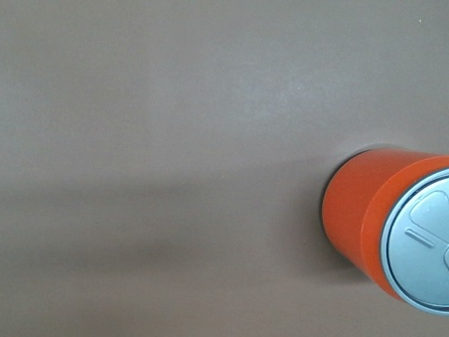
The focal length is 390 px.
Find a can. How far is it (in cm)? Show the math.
Pixel: (425, 221)
Endpoints: (413, 305), (431, 153)
Size in the image = sqrt((431 - 413)**2 + (305 - 153)**2) = 153 px
Actual size ~ 17.0 cm
Depth = focal length * actual size / size in the image = 390 * 17.0 / 153 = 43.3 cm
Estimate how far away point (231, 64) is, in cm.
56.1
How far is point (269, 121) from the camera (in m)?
0.578
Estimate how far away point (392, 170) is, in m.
0.440
